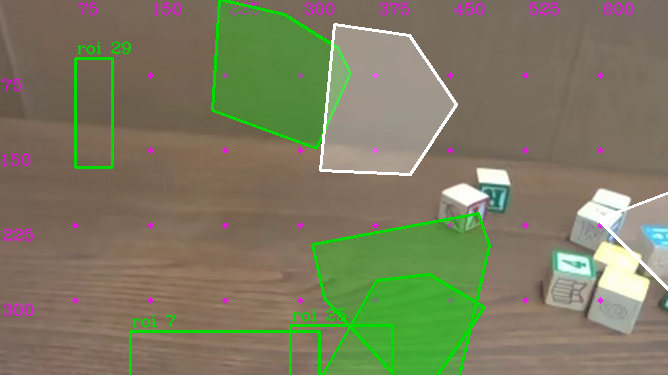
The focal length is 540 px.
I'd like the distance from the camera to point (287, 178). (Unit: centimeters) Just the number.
54.6
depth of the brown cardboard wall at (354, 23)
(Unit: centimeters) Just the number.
57.5
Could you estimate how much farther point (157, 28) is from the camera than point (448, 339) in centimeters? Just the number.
27.8
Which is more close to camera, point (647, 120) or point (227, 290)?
point (227, 290)
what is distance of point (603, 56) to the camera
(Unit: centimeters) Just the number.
54.2
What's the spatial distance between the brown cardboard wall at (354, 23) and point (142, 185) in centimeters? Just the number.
26.9
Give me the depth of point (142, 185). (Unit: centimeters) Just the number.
52.6
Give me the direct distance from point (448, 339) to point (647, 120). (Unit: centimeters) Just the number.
39.0
